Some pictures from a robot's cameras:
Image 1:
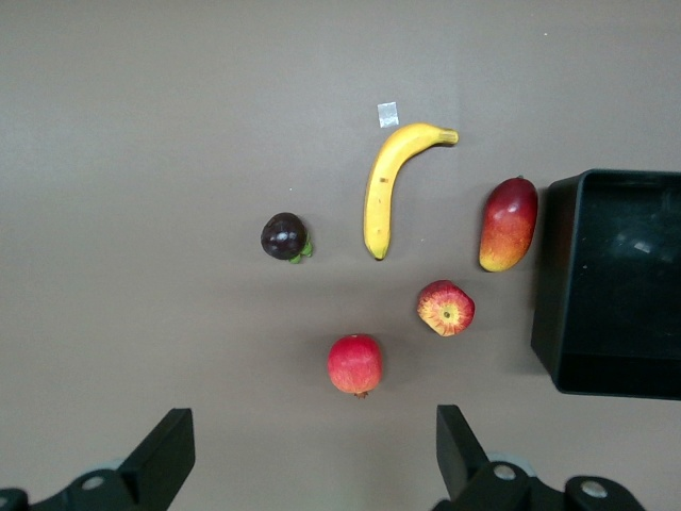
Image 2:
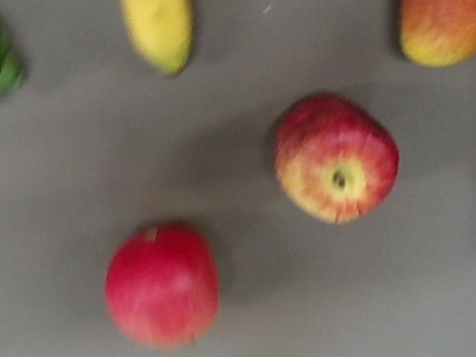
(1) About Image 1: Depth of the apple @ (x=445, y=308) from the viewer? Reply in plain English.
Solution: Somewhere near 20.4 inches.
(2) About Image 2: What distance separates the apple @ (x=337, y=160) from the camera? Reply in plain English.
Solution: I'd say 13.4 inches.
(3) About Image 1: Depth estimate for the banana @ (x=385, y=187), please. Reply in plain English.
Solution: 20.5 inches from the camera.
